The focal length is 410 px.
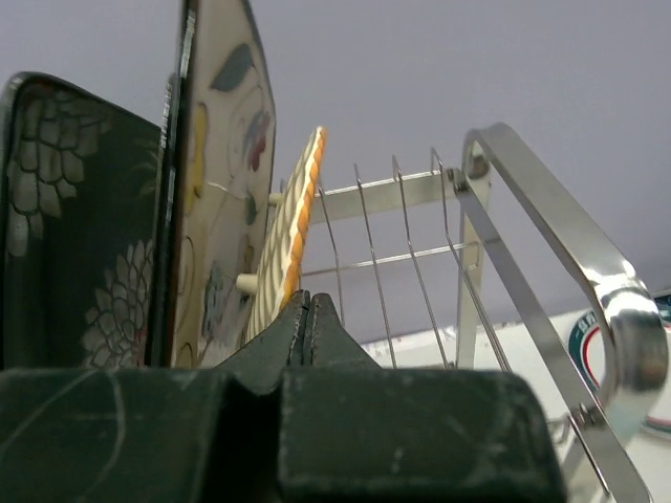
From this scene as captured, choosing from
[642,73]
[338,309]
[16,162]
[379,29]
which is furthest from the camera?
[338,309]

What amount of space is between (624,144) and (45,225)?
0.55 metres

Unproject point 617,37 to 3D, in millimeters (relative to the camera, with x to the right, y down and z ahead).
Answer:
(272, -205, 383)

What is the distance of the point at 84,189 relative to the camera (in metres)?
0.19

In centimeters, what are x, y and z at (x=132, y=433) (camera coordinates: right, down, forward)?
(-1.5, 1.4, 3.1)

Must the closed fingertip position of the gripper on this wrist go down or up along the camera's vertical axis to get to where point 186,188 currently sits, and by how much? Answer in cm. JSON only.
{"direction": "up", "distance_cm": 3.5}

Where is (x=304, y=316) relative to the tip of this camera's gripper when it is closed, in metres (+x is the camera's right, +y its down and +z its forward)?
(-0.001, 0.000, -0.035)

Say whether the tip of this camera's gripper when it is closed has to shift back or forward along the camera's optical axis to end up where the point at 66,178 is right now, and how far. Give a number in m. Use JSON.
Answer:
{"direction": "forward", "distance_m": 0.023}

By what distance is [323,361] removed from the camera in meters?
0.08

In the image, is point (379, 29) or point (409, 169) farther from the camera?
point (409, 169)

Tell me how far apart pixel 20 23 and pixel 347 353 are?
15.90 inches

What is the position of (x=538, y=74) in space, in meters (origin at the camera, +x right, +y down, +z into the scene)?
(0.206, -0.176, 0.398)

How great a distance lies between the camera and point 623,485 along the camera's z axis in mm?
157

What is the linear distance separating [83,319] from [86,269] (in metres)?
0.02

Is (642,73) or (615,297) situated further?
(642,73)

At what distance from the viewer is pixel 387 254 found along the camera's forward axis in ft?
1.73

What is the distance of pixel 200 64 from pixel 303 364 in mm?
84

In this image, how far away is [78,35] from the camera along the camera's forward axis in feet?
1.10

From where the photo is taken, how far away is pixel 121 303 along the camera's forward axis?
0.23m

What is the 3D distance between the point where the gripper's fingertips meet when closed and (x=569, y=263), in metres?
0.11

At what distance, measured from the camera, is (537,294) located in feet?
2.00

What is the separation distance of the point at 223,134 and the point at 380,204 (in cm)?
20.9

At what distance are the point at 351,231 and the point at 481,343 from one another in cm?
28.4

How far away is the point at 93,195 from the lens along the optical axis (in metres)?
0.19

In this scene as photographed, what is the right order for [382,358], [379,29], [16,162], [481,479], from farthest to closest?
[382,358] > [379,29] > [16,162] > [481,479]

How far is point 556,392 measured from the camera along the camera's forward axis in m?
0.54

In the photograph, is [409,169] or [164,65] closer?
[164,65]
